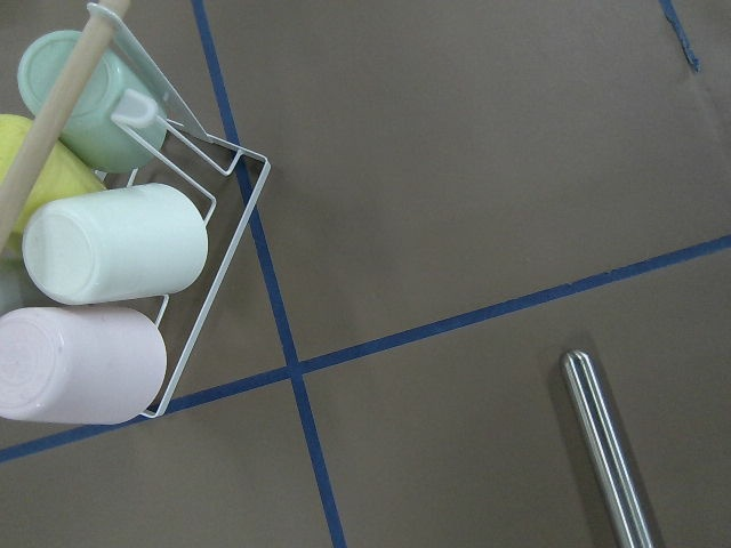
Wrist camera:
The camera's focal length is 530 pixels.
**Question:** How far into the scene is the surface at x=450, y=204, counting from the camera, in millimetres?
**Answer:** 446mm

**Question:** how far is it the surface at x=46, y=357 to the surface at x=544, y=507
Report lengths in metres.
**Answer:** 0.358m

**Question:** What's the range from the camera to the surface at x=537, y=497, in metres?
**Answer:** 0.410m

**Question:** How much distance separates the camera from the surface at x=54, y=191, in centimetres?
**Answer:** 30.2cm

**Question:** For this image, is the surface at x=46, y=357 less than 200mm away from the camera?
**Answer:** no

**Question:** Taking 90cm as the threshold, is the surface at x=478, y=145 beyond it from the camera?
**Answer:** no

